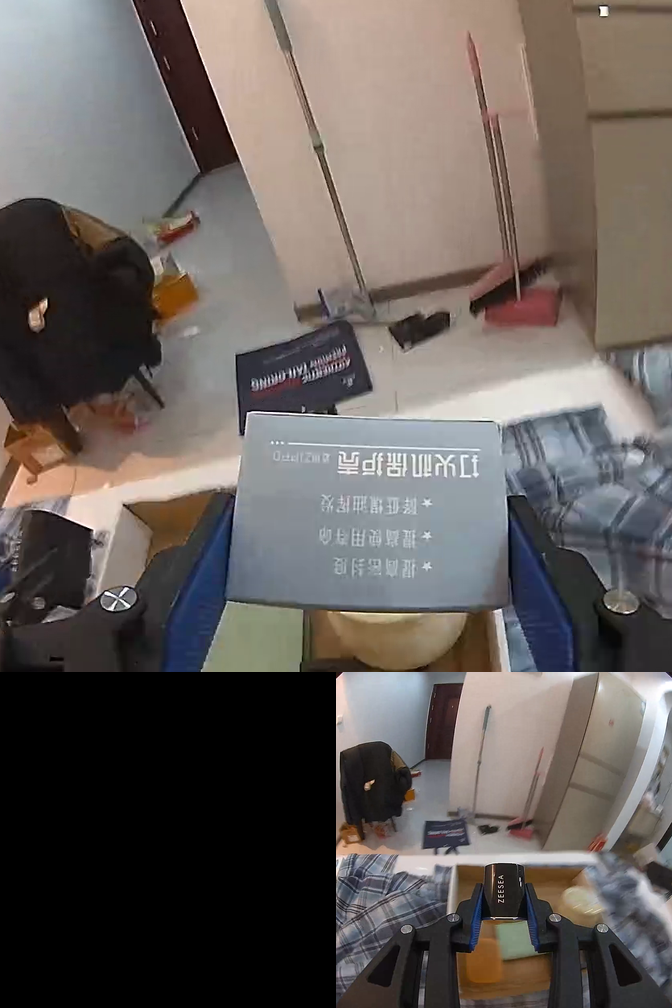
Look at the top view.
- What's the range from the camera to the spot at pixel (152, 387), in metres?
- 1.713 m
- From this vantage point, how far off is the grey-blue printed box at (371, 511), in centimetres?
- 10.4 cm
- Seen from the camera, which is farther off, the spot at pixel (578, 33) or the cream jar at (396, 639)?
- the spot at pixel (578, 33)
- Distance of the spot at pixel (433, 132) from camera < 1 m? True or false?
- false
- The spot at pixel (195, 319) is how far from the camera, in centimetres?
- 215.2 cm
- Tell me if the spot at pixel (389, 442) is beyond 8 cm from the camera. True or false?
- true
